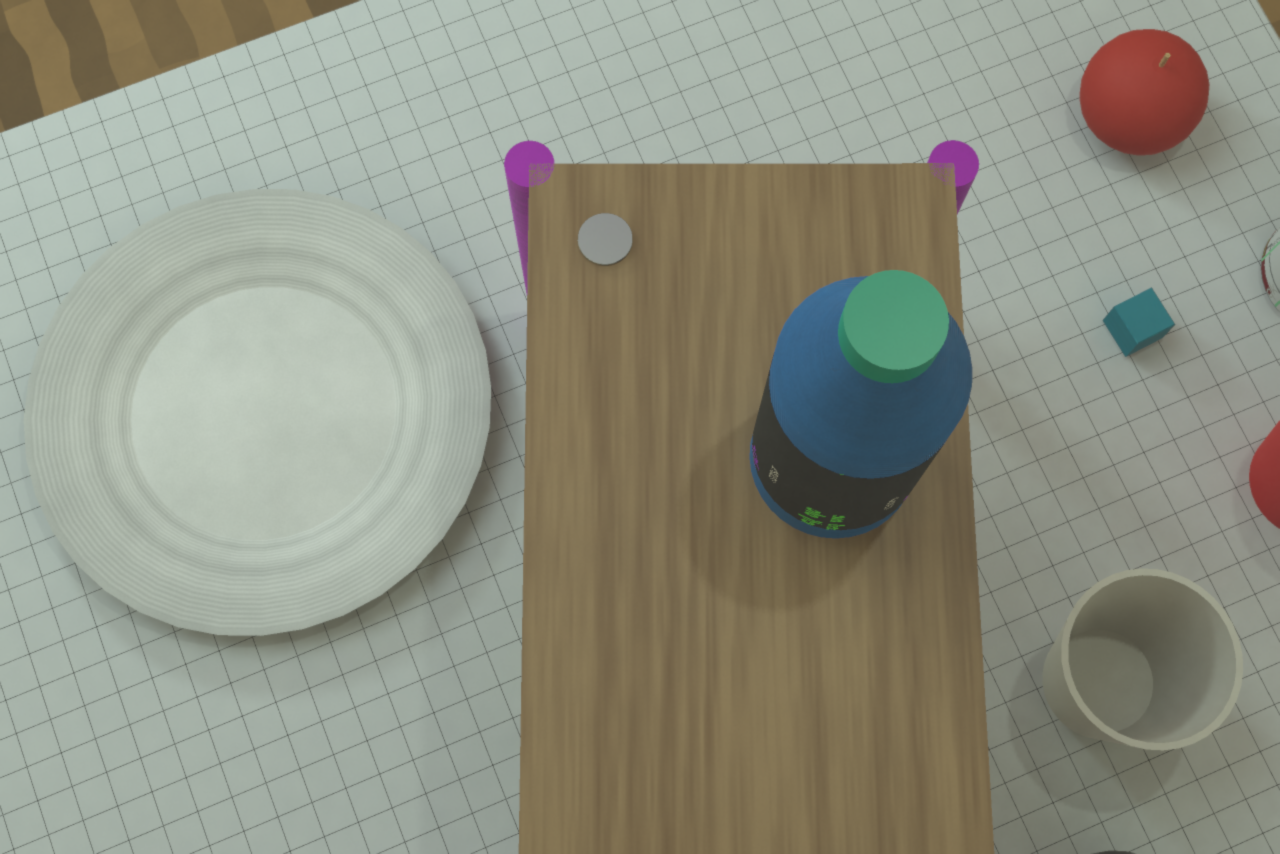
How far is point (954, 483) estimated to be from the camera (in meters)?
0.623

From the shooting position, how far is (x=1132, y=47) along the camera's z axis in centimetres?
82.7

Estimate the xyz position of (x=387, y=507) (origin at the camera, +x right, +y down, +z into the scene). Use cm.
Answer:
(-12.2, 3.9, 80.8)

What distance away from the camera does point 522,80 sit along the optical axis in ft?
2.888

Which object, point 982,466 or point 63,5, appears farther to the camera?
point 63,5

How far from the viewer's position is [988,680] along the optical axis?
0.797 meters

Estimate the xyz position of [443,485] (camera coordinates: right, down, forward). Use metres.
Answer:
(-0.095, 0.028, 0.807)

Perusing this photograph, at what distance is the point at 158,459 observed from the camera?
82.0cm

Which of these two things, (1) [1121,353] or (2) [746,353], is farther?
(1) [1121,353]

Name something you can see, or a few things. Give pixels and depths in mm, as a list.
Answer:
- coin (605, 239): 646 mm
- plate (257, 412): 827 mm

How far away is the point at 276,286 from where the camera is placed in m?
0.844

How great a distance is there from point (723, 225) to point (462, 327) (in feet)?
0.708

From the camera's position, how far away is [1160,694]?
78.3 cm

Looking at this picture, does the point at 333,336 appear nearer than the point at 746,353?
No

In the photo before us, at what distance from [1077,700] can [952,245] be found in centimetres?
20.8

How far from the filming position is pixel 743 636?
60.7cm

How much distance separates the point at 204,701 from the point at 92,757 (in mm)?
57

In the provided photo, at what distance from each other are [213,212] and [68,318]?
8.8 cm
